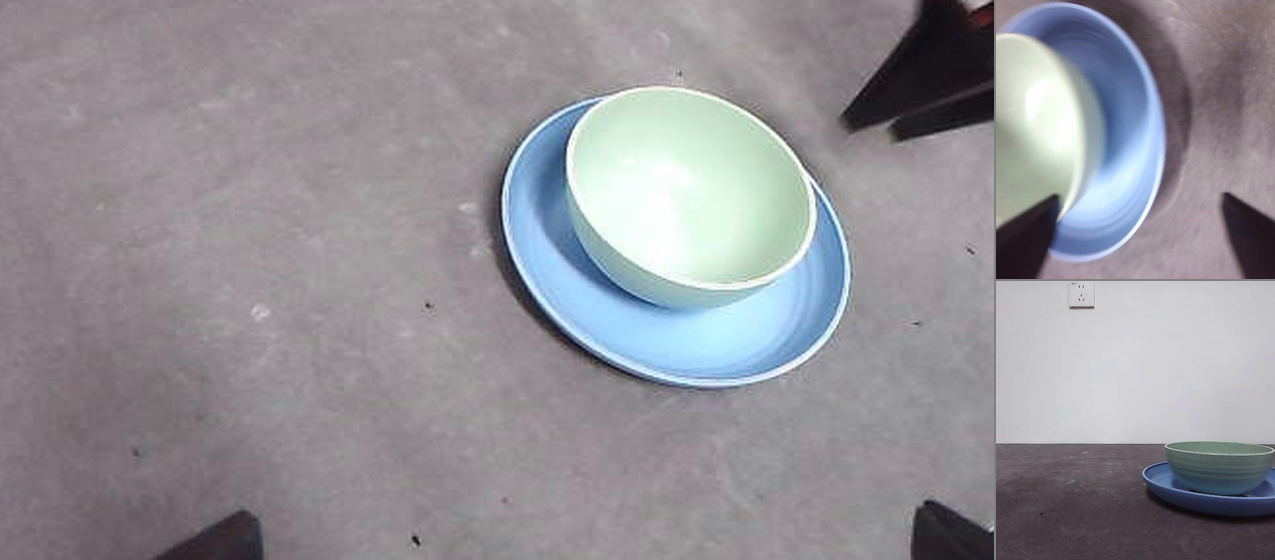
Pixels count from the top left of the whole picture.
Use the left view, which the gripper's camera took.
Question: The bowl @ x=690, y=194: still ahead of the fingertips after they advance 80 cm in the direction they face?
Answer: Nope.

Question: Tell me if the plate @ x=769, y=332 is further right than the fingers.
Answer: Yep.

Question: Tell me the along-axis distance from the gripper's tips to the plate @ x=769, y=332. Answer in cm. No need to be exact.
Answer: 34

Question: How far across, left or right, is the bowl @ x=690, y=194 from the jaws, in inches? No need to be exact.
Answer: right by 2

